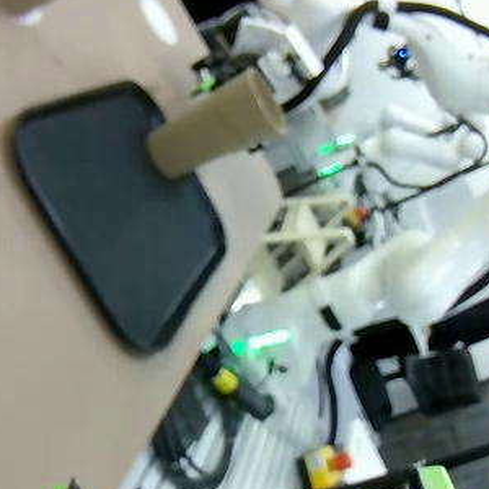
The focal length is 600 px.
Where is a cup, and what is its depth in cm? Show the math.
Location: (227, 121)
Edge pixels: (154, 161), (272, 98)
Size in pixels = sqrt((272 - 154)**2 + (161 - 98)**2) = 134 px
True size ~ 16.5 cm
Distance = focal length * true size / size in pixels = 600 * 16.5 / 134 = 73.9 cm
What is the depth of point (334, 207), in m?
2.37
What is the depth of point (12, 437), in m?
0.39
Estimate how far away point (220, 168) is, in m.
0.94
